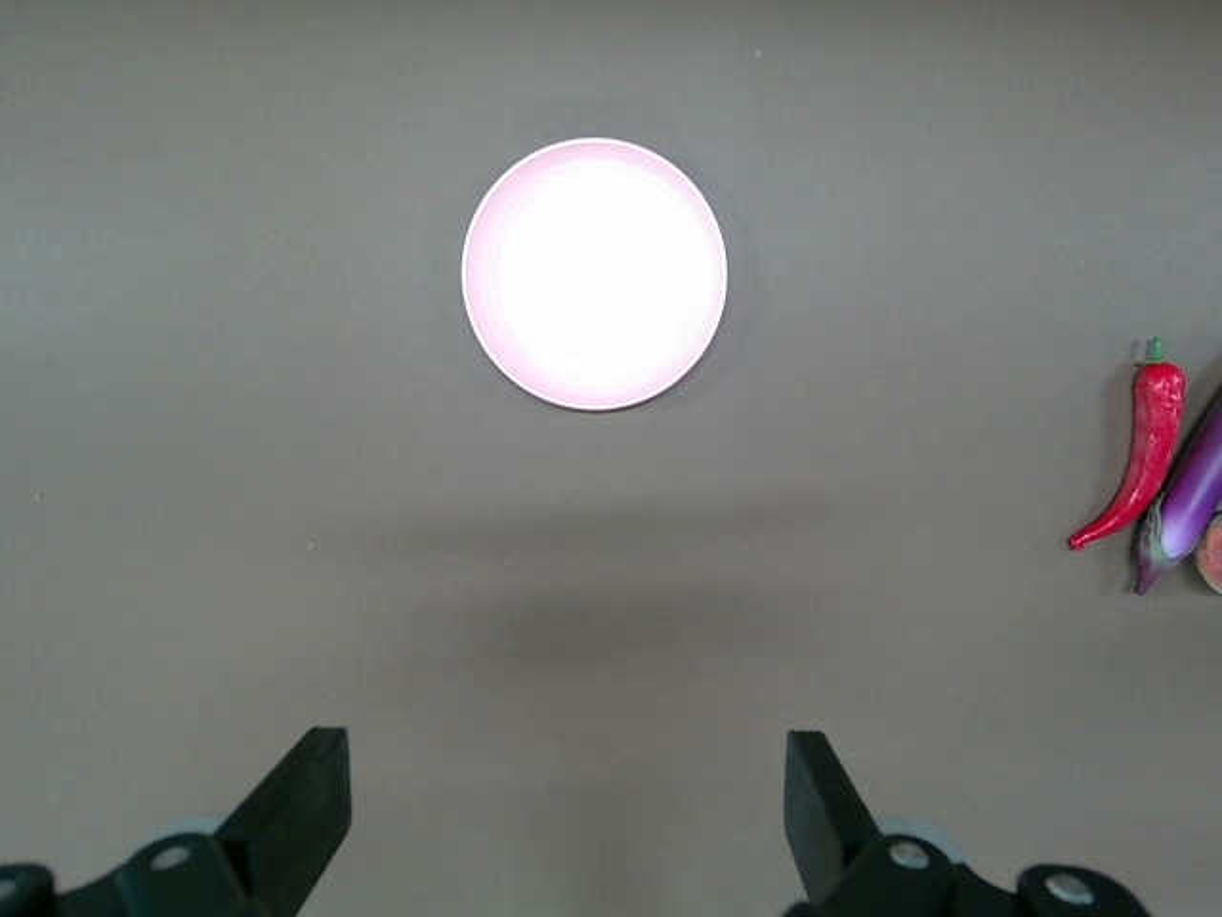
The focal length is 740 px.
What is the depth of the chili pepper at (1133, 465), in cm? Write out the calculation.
Actual span ≈ 14.1 cm
Edges: (1105, 535), (1175, 365)
Span in the image = √((1175 - 1105)² + (535 - 365)²) = 184 px
Depth = focal length × actual span / span in the image = 740 × 14.1 / 184 = 56.7 cm
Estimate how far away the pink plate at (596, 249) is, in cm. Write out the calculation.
Actual span ≈ 19.9 cm
Edges: (594, 140), (594, 409)
Span in the image = 409 - 140 = 269 px
Depth = focal length × actual span / span in the image = 740 × 19.9 / 269 = 54.7 cm
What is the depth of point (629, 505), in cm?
59.9
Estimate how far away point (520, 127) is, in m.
0.553
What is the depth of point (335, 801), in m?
0.145
